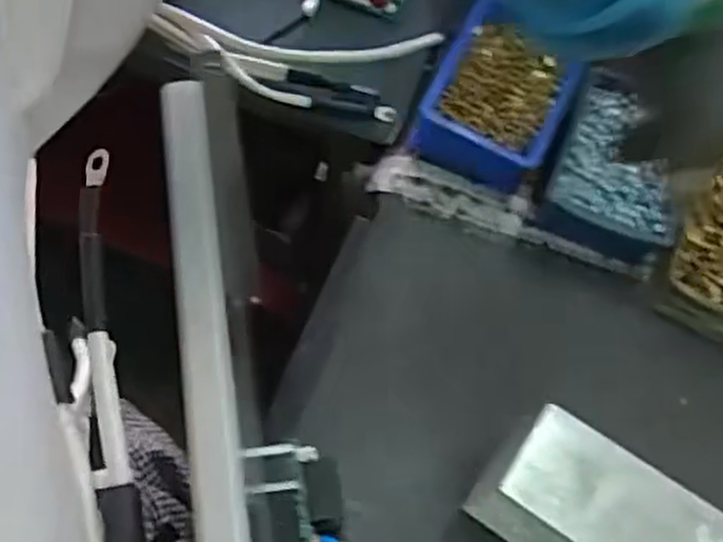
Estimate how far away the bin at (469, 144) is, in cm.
63.6
